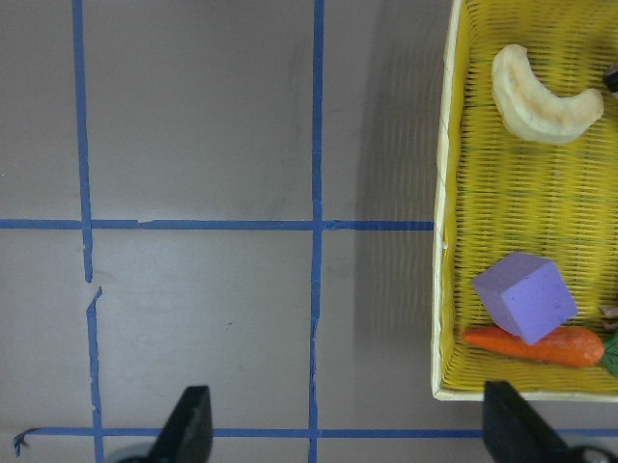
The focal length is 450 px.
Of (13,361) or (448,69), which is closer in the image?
(448,69)

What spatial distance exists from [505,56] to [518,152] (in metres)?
0.099

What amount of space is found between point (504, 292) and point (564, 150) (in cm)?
17.4

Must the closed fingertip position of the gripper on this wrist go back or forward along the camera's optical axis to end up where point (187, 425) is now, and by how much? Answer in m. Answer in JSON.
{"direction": "back", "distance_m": 0.040}

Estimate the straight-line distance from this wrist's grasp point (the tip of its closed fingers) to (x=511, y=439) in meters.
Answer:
0.056

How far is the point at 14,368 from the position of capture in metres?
0.502

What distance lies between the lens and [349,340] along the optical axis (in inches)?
19.55

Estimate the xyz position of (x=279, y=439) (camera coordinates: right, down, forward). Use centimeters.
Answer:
(-3.5, 23.6, 51.2)

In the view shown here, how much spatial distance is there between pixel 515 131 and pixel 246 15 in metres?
0.288

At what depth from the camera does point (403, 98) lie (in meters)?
0.462

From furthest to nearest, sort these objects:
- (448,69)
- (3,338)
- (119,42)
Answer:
(3,338) → (119,42) → (448,69)

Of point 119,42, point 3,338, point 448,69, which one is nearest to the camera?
point 448,69

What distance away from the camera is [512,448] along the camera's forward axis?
4.92 inches

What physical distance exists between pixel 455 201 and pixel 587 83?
18.0cm

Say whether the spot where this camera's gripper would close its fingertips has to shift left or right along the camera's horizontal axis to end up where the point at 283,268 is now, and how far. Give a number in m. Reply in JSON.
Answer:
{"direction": "left", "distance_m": 0.041}

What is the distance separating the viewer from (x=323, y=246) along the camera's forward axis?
0.483 metres

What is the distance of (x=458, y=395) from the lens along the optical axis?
0.422m

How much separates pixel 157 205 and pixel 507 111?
363mm

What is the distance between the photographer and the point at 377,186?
474mm

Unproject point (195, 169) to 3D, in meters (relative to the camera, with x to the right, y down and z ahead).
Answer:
(-0.120, -0.067, 0.471)

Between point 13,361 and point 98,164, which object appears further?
point 13,361

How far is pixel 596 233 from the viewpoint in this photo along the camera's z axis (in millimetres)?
475

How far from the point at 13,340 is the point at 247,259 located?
279 millimetres

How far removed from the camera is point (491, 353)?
18.90 inches

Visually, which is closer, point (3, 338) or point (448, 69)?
point (448, 69)

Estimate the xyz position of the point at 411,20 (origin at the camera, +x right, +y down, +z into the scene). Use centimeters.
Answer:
(10.2, -21.4, 45.1)

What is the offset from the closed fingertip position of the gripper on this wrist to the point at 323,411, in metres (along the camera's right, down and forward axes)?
(0.002, 0.144, 0.347)
